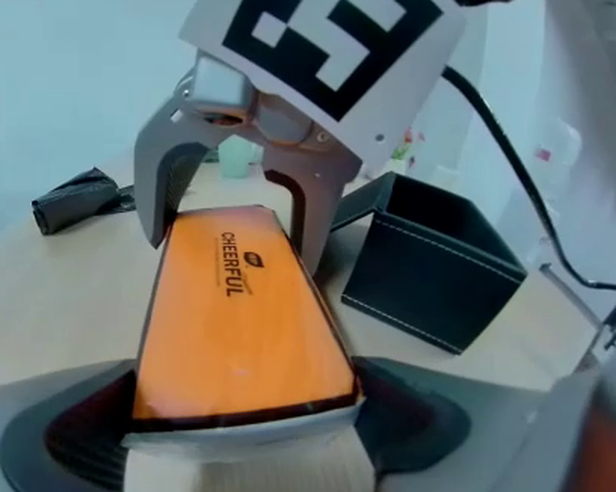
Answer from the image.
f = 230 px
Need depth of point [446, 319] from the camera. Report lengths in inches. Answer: 7.0 inches.
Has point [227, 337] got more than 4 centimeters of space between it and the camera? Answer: Yes
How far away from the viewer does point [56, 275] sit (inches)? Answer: Approximately 5.4 inches.
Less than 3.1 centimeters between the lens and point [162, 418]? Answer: No
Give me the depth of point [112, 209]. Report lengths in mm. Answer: 257 millimeters.
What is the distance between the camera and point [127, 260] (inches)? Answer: Close to 7.4 inches.
